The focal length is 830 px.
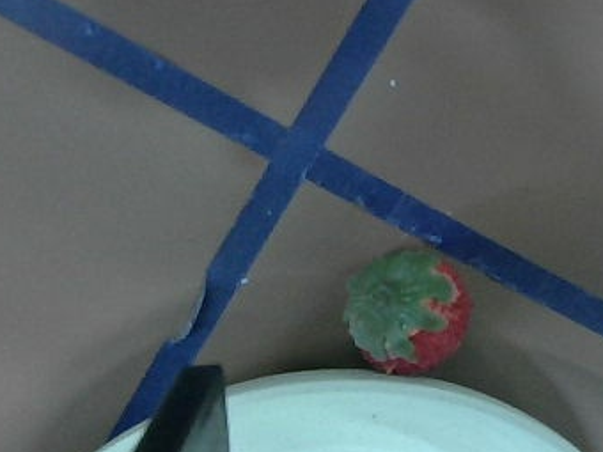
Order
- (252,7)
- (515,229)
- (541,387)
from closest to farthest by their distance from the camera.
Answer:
(252,7)
(515,229)
(541,387)

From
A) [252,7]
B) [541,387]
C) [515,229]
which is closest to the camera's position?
[252,7]

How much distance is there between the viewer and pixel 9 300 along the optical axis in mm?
228

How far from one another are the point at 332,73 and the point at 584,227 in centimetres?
8.2

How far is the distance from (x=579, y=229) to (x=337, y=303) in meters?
0.069

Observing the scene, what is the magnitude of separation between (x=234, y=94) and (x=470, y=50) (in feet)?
0.194

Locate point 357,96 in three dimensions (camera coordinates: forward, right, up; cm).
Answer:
(20.6, 1.4, 3.2)

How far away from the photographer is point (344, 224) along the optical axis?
0.220m

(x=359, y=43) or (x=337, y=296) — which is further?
(x=337, y=296)

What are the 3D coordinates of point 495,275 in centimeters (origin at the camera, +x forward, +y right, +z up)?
(22.7, 5.4, -1.4)

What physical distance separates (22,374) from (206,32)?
0.349 ft

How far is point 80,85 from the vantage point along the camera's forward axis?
20.4 cm

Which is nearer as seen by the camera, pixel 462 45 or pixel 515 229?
pixel 462 45

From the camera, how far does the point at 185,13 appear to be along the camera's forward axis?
7.77 inches

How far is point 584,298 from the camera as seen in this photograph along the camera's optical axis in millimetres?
230

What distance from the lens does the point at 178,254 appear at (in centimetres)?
22.3

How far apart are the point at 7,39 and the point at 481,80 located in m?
0.113

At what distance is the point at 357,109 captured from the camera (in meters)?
0.207

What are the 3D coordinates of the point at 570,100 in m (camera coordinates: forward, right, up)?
(0.207, 0.069, 0.032)

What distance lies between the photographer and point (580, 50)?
0.201 meters

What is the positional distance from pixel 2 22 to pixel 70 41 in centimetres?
1.5

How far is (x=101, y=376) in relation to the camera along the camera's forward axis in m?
0.237
